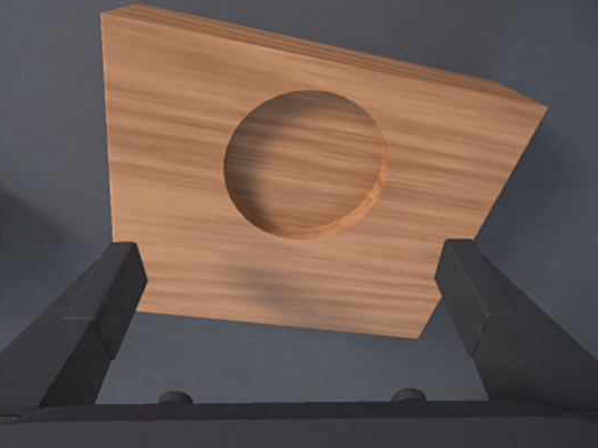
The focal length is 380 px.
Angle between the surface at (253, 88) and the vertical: 90°
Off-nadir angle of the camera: 34°
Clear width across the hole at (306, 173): 0.053 m
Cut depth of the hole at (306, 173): 0.007 m
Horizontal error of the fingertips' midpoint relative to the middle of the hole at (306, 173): 0.017 m
